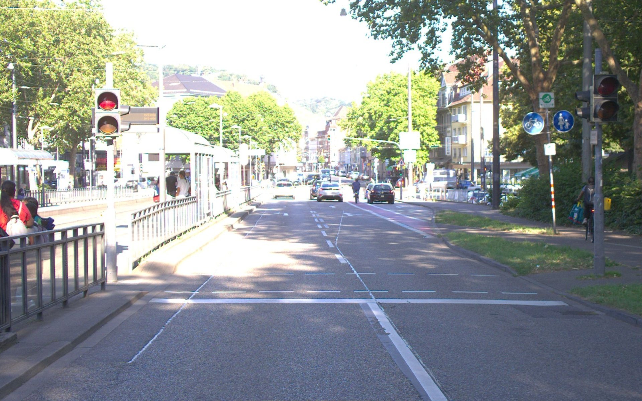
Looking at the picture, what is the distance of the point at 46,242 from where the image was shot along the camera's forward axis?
12.5m

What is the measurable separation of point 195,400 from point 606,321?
7007 millimetres

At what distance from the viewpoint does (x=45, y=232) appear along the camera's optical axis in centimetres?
1398

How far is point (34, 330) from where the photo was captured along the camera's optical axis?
11766 millimetres

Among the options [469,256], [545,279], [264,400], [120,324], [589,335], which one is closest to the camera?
[264,400]

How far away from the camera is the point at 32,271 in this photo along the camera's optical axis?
11719mm

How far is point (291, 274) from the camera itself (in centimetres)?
1995

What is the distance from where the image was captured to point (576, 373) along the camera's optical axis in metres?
9.76

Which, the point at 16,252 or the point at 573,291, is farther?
the point at 573,291

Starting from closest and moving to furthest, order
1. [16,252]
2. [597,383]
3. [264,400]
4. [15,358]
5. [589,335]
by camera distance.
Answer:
[264,400]
[597,383]
[15,358]
[16,252]
[589,335]

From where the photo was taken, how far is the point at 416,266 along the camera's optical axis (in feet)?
72.3

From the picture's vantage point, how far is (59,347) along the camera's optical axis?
424 inches

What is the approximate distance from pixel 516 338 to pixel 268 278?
7819mm

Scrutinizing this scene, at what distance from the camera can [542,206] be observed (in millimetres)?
44248

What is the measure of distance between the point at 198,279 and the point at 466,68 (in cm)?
3564

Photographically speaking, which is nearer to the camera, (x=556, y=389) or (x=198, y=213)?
(x=556, y=389)

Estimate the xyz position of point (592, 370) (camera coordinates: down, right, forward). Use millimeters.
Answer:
(1507, 2388, 10015)

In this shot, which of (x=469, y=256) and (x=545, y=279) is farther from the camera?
(x=469, y=256)

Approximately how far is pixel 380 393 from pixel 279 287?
907 centimetres

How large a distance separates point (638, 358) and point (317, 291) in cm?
701

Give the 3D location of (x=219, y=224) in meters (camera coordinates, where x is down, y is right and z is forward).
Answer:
(0.90, -3.18, 36.73)

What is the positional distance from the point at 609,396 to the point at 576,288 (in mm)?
9046

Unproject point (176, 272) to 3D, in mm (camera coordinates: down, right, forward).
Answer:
(1326, -2504, 20175)
